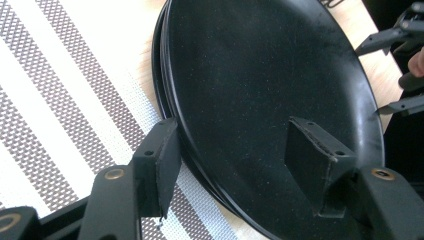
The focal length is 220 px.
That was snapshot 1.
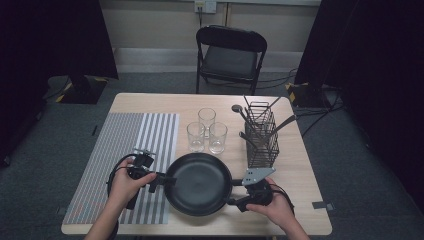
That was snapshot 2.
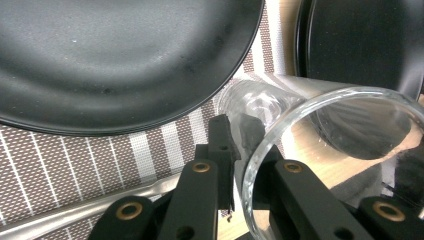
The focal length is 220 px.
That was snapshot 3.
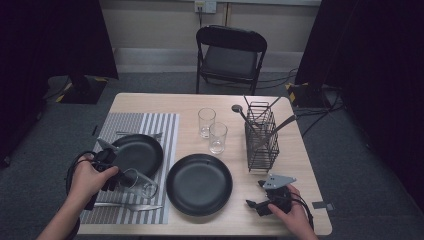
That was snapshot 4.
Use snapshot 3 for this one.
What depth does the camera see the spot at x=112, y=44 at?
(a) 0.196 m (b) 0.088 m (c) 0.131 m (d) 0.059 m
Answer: (c)
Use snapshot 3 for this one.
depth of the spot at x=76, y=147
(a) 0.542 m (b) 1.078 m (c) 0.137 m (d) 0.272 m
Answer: (c)
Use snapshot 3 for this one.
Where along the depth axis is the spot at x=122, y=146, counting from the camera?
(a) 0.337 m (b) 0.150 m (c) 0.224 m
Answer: (b)
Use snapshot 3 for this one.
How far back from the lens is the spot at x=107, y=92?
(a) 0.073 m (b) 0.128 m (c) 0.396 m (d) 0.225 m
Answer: (b)
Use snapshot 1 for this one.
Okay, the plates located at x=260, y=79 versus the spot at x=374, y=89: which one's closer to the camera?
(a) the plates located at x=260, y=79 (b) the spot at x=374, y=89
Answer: (a)
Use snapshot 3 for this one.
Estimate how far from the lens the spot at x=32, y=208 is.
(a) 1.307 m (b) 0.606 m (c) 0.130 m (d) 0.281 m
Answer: (c)
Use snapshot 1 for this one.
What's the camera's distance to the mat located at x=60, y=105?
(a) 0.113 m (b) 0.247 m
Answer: (a)
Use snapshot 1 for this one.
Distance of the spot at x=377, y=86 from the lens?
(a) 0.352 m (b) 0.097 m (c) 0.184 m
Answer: (a)
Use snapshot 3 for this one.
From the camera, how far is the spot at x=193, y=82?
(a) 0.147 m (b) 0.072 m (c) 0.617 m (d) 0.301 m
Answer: (a)
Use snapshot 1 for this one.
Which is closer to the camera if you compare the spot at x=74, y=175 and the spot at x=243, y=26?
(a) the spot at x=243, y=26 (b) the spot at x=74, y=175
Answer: (b)
